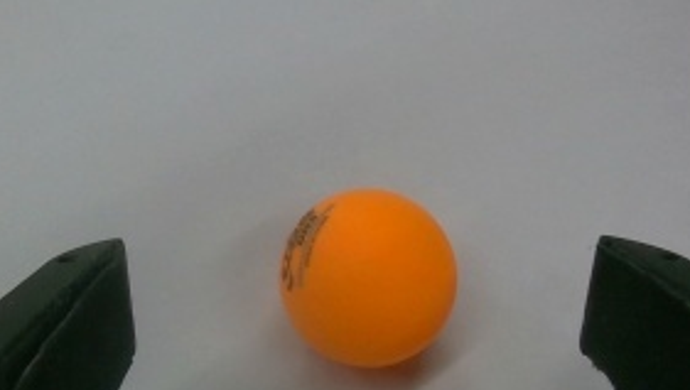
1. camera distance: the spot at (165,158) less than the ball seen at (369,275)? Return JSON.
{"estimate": false}
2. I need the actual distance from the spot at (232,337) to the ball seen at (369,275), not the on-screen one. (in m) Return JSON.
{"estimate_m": 0.046}
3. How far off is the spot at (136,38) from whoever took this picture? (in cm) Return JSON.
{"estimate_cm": 19.8}
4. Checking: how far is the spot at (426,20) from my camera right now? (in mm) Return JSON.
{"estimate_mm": 220}
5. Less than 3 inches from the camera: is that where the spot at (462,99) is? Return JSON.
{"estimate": false}
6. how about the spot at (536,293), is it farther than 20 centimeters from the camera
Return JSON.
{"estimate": false}
